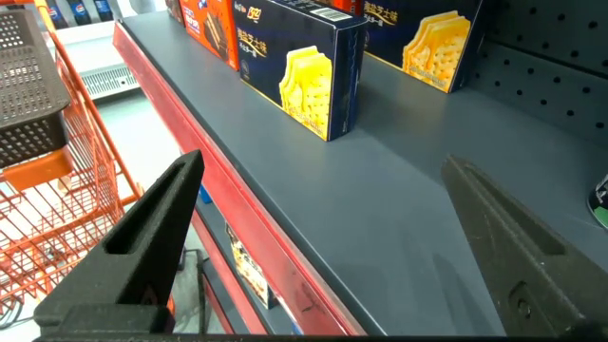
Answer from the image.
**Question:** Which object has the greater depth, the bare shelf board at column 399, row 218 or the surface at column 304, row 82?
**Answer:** the surface at column 304, row 82

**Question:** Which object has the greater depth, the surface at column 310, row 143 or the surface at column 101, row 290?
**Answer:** the surface at column 310, row 143

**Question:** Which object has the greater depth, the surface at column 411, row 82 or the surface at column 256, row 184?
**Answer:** the surface at column 411, row 82

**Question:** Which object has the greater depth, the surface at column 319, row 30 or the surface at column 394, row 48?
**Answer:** the surface at column 394, row 48

